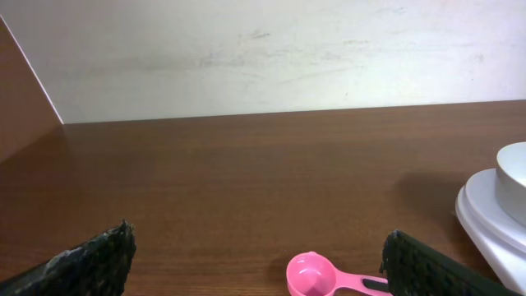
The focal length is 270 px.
Pushing it toward the image centre, which direction does the smooth white plastic scale at <497, 233> go: left or right?
[A] right
[B] left
=> [B]
To separate the scoop at <315, 279> from the gripper, is it good advice to move the scoop at <315, 279> toward the camera image's right?
[A] no
[B] yes
=> [B]
